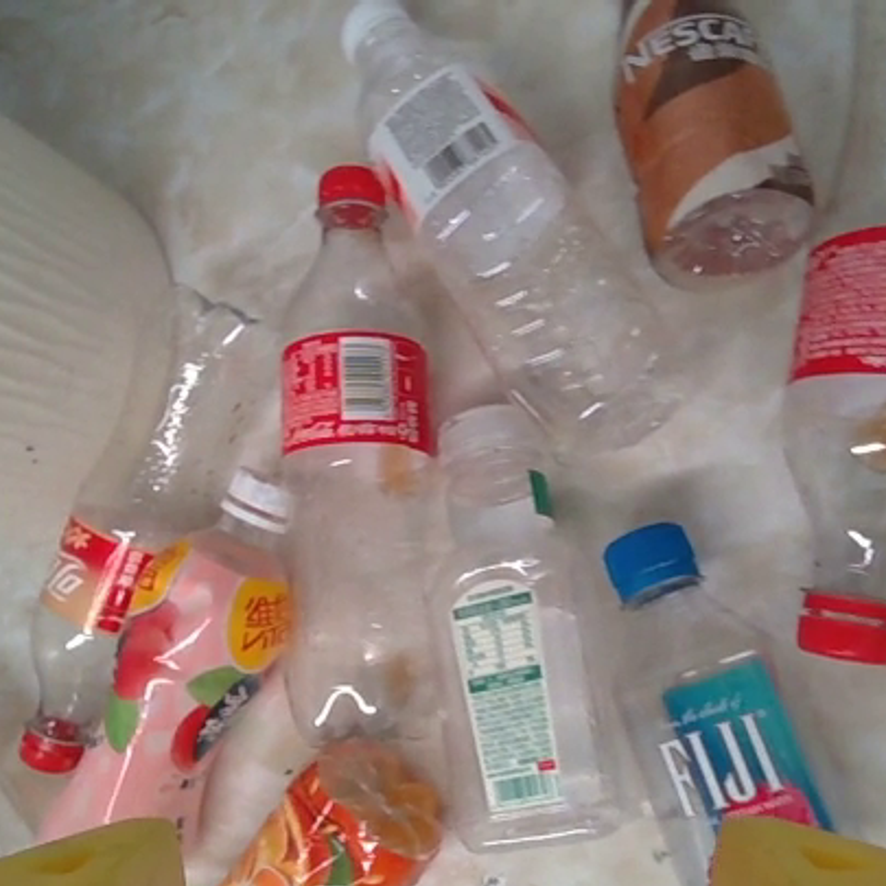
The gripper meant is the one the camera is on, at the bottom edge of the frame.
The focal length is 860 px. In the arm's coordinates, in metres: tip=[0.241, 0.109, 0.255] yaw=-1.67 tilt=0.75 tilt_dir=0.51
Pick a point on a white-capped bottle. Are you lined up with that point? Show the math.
White-capped bottle: at (526, 698)
Where the gripper would land, going straight down: (740, 728)
Gap right in the image ~ -0.067 m
Gap up in the image ~ 0.008 m
Image right, in the arm's axes = (cos(yaw), sin(yaw)) = (cos(-1.67), sin(-1.67)) = (-0.099, -0.995)
Image up, in the arm's axes = (-sin(yaw), cos(yaw)) = (0.995, -0.099)
Move = gap right * image right + gap up * image up = -0.067 * (-0.099, -0.995) + 0.008 * (0.995, -0.099) = (0.015, 0.066) m
New position = tip + move = (0.241, 0.109) + (0.015, 0.066) = (0.256, 0.175) m
Distance to move = sqrt(0.015**2 + 0.066**2) = 0.068 m
Lined up (within 0.02 m)? 0.068 >= 0.02, so no
